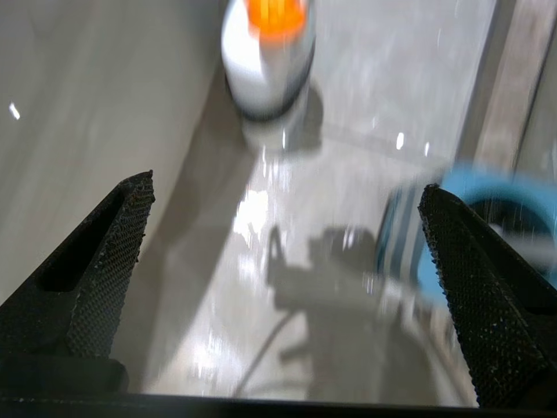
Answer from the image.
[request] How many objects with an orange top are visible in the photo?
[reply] There is one object with an orange top.
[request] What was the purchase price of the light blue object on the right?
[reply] The purchase price of the light blue object cannot be determined from the photo.
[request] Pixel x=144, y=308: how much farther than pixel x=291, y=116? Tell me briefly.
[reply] The camera's distance to pixel x=144, y=308 is greater than its distance to pixel x=291, y=116 by 0.090 meters.
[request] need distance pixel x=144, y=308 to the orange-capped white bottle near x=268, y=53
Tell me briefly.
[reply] From pixel x=144, y=308 to the orange-capped white bottle near x=268, y=53 it is 0.346 meters.
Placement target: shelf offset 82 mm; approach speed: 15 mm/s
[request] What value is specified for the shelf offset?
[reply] The specified shelf offset is 82 mm.
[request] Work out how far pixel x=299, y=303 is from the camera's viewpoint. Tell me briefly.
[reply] The range from the camera to pixel x=299, y=303 is 0.450 meters.
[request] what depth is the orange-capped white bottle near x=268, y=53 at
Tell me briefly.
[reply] The orange-capped white bottle near x=268, y=53 is at a depth of 0.244 meters.
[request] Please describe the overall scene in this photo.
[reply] The photo is a blurry view of a shiny, pale grey surface, with two dark, textured gripper fingers at the left and right edges. A whitish container stands near the top, and a light blue rounded object with a striped side is on the right. Dark shadows fall across the surface between them.
